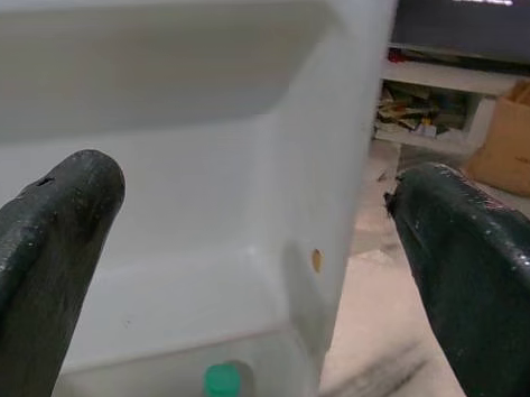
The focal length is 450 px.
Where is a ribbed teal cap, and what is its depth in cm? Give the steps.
Position in the image: (221, 376)
Edges: (204, 384), (240, 384)
Span in the image = 240 − 204 = 36 px
Real span ≈ 2.9 cm
Depth = focal length × real span ÷ span in the image = 450 × 2.9 ÷ 36 = 36.2 cm
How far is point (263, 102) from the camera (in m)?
0.25
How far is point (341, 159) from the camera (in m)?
0.21
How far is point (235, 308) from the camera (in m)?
0.28
